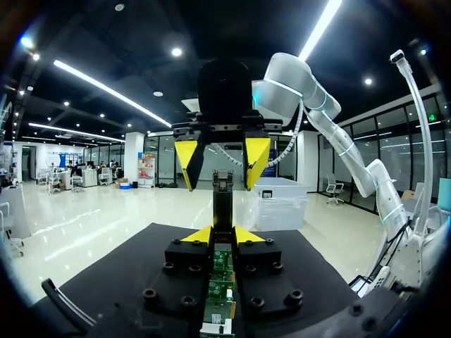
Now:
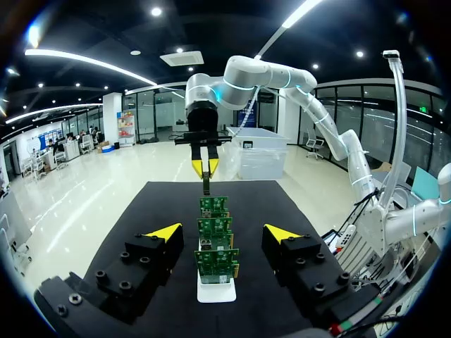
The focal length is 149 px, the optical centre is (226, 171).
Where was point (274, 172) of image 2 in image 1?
[294, 221]
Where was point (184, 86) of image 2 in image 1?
hidden
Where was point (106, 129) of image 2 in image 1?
[125, 166]
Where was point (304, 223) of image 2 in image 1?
[331, 274]
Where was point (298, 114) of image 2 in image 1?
[317, 160]
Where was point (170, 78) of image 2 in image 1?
hidden
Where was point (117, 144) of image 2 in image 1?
[135, 183]
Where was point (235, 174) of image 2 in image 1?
[252, 225]
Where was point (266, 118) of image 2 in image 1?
[286, 167]
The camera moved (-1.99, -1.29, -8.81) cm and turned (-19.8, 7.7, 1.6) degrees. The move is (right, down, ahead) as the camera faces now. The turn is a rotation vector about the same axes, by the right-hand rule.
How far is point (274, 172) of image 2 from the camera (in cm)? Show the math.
Match in image 1: (294, 221)
Lens distortion: too large to triangulate
Depth ≈ 265.0 cm
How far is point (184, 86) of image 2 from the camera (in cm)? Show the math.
Match in image 1: hidden, so can't triangulate
Depth ≈ 499.7 cm
